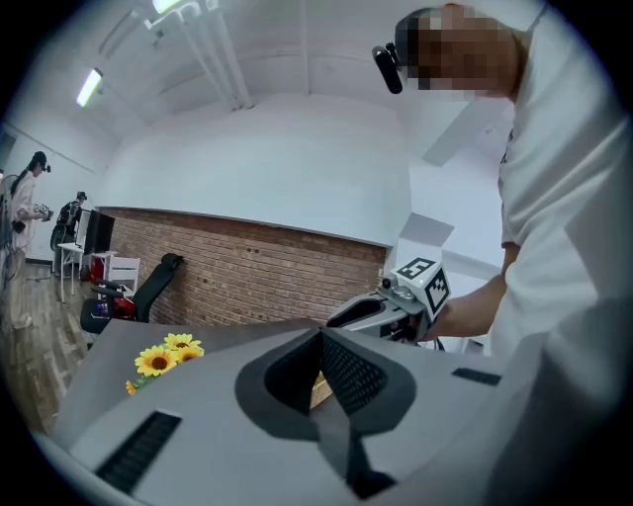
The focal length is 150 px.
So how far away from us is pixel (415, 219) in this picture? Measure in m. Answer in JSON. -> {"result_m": 0.905}
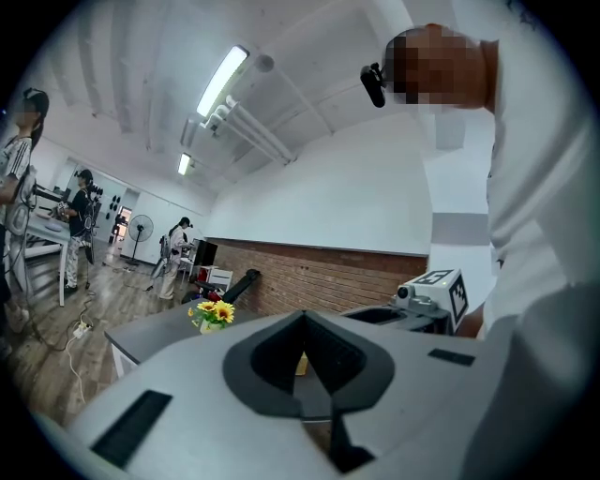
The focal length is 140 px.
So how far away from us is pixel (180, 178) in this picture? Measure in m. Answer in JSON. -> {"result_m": 3.613}
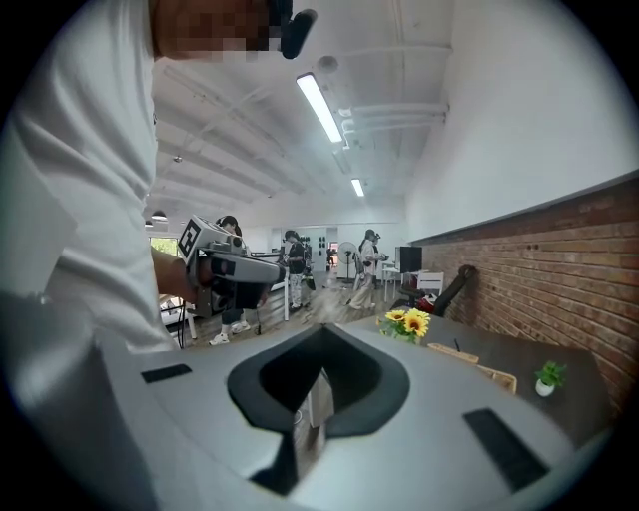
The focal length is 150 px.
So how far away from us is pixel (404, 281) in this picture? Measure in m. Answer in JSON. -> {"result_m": 4.011}
